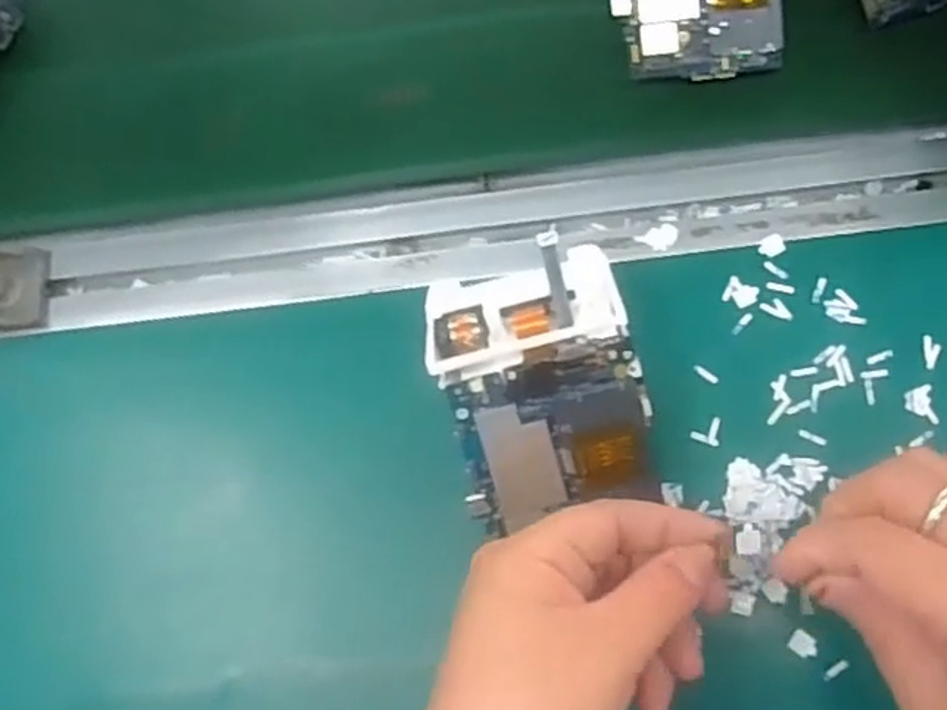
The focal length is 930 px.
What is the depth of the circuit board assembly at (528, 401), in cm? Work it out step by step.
Edges: (544, 233), (614, 497)
Physical size ≈ 10.4 cm
Size in pixels = √((614 - 544)² + (497 - 233)²) = 273 px
Distance = focal length × physical size / size in pixels = 930 × 10.4 / 273 = 35.4 cm
